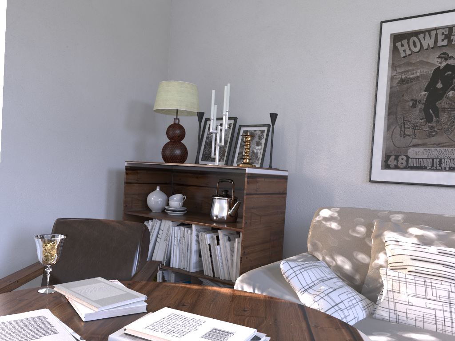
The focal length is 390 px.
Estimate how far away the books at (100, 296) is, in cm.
99.0
